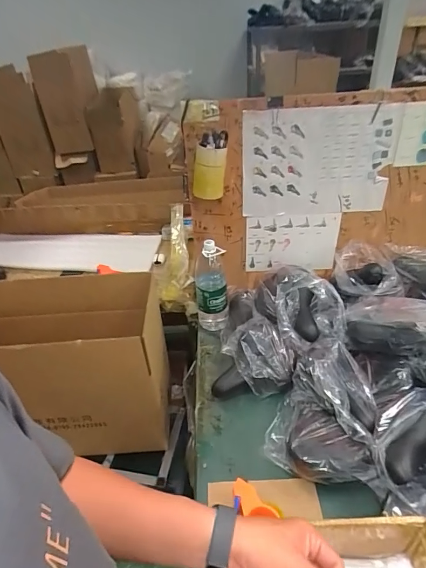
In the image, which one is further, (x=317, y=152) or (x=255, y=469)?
(x=317, y=152)

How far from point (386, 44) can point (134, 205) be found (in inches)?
44.85

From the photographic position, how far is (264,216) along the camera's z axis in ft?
3.750

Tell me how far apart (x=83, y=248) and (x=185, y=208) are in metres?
0.479

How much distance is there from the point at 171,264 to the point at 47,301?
459 millimetres

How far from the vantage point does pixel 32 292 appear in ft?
4.205

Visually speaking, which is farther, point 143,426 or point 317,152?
point 143,426

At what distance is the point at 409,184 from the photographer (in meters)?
1.053

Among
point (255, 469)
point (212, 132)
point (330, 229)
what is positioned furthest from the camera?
point (330, 229)

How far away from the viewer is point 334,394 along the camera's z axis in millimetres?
858

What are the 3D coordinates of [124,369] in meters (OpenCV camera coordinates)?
(-0.247, 0.241, 1.038)

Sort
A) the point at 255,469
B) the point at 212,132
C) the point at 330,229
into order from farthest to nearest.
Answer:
the point at 330,229, the point at 212,132, the point at 255,469

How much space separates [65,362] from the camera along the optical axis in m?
1.028

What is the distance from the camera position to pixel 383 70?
0.871 m

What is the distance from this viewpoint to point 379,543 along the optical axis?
0.628 meters

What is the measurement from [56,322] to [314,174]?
972mm

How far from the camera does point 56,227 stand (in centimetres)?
172.8

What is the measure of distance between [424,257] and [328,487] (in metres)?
0.727

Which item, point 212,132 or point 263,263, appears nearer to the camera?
point 212,132

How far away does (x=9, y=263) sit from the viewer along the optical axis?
150.4cm

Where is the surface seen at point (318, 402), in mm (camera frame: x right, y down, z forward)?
(262, 293, 917)

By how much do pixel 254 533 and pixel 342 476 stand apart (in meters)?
0.469

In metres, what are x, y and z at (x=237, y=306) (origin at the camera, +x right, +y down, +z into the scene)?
(0.083, 0.078, 1.255)
